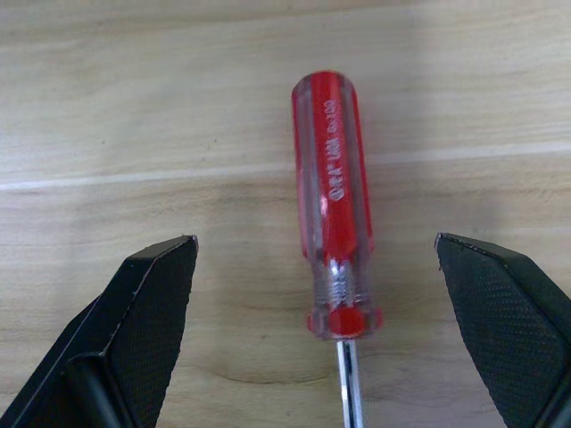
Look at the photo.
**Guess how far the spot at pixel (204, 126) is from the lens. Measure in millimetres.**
136 millimetres

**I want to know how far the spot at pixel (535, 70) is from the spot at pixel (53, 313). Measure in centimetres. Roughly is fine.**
20 centimetres

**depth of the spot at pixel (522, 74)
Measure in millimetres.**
127 millimetres

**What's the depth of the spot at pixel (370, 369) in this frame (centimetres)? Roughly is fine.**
11 centimetres

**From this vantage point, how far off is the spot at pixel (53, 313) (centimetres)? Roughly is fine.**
13 centimetres

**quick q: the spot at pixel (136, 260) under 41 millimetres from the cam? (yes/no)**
no

